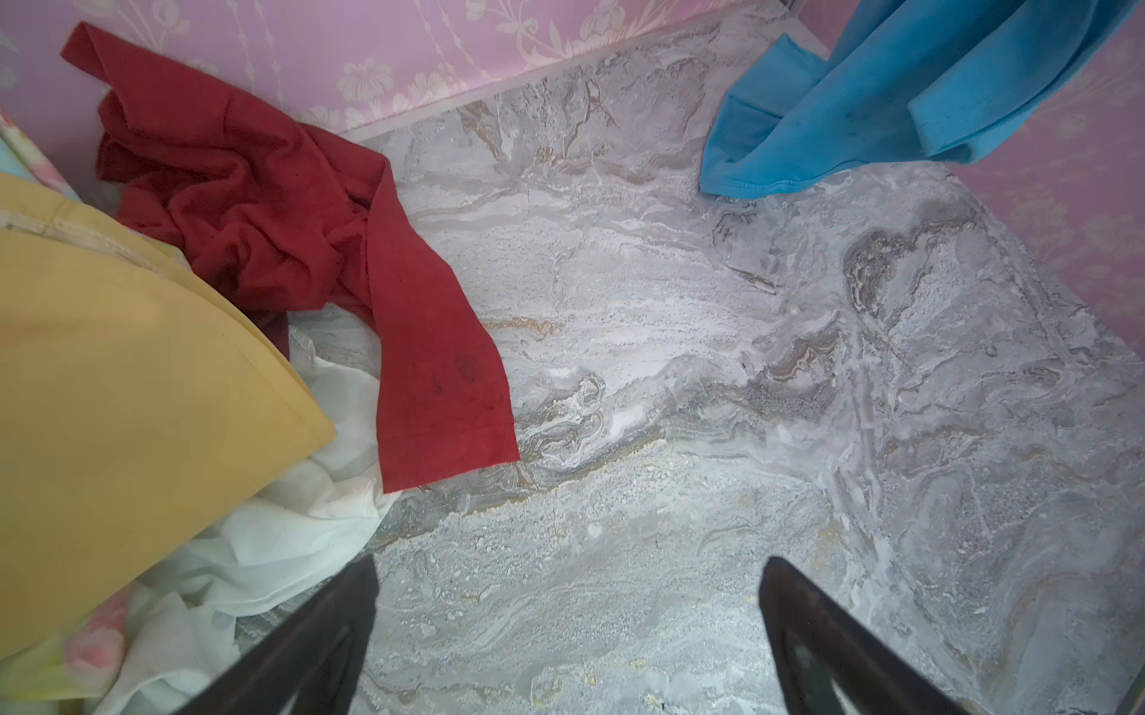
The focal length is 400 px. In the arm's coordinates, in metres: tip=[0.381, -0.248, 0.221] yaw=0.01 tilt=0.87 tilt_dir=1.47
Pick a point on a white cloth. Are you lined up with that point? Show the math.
White cloth: pixel (288, 540)
Where the gripper would land, going straight down: (527, 548)
Gap right in the picture ≈ -0.148 m
Gap up in the picture ≈ 0.006 m
Picture right, in the arm's axes = (cos(yaw), sin(yaw)) = (cos(0.01), sin(0.01)) = (1.000, 0.010)
Picture up, in the arm's axes = (-sin(yaw), cos(yaw)) = (-0.010, 1.000)
Move = gap right · picture right + gap up · picture up = -0.148 · (1.000, 0.010) + 0.006 · (-0.010, 1.000) = (-0.148, 0.005) m
Goal = tip + move = (0.381, -0.248) + (-0.148, 0.005) = (0.233, -0.243) m
Distance to move = √((-0.148)² + 0.005²) = 0.148 m
Lined up (within 0.02 m)? 0.148 ≥ 0.02, so no
